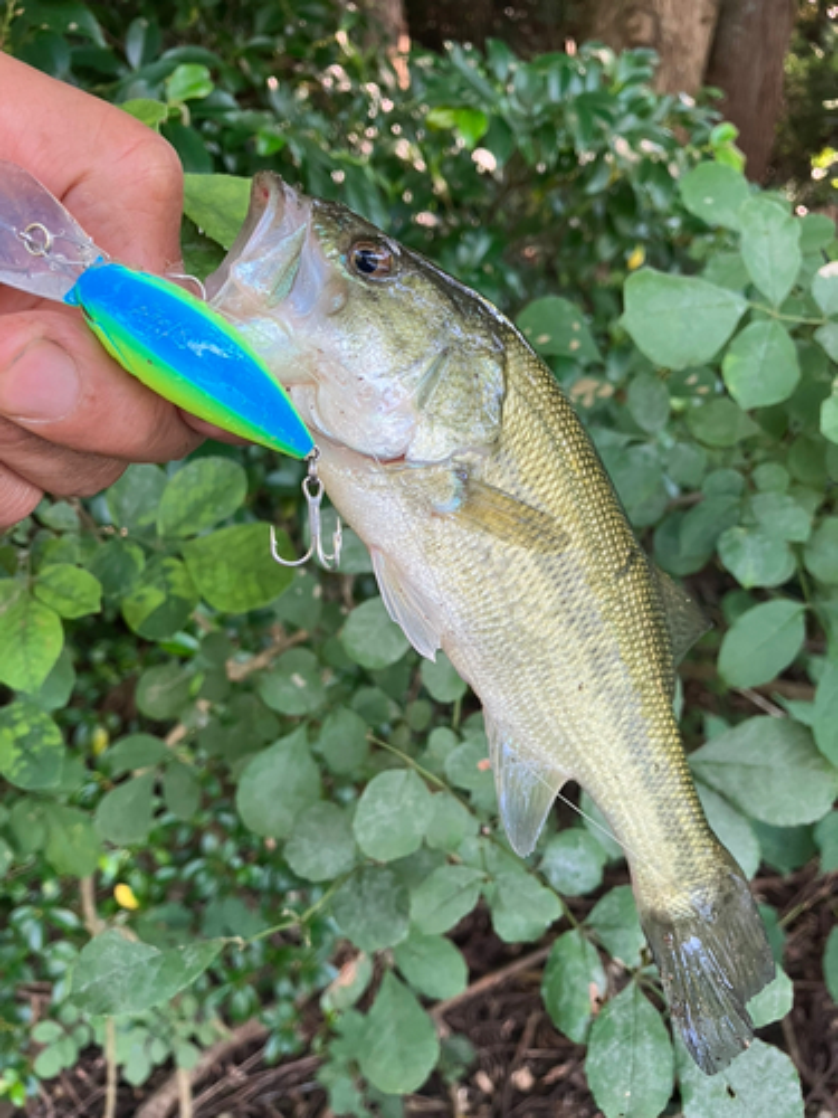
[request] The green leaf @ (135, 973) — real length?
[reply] approx. 0.044 m
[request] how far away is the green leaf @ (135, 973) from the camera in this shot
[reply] approx. 0.273 m
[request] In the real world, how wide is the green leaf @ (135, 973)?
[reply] approx. 0.024 m
